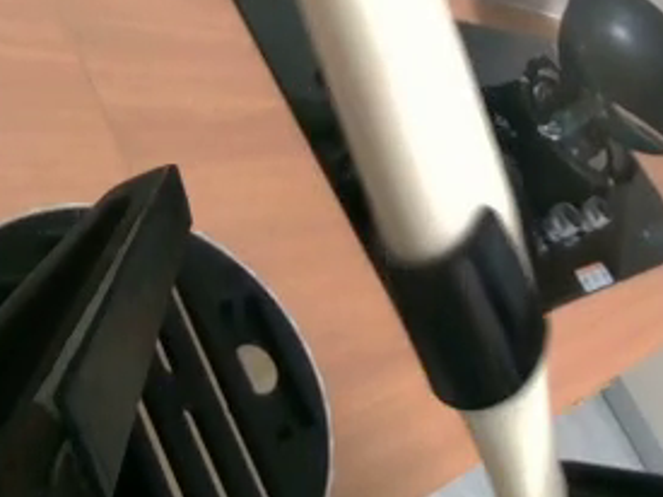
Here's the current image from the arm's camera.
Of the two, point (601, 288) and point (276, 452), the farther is point (601, 288).
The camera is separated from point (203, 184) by 591 mm.
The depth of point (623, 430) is 1979 mm.
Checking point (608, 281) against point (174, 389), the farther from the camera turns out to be point (608, 281).
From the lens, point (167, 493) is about 228 mm away.
